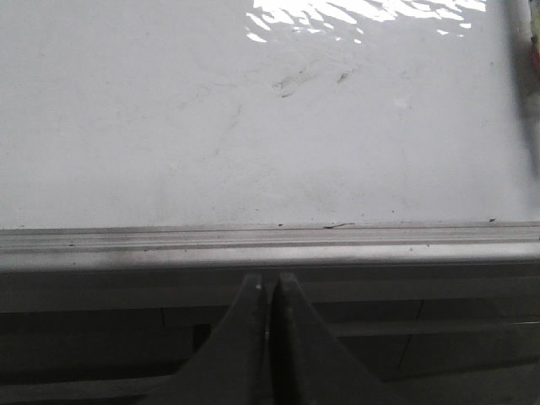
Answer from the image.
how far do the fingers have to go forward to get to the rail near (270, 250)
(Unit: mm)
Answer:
Roughly 68 millimeters.
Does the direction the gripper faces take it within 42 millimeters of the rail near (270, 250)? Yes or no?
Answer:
Yes.
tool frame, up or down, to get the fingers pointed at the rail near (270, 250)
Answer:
Down.
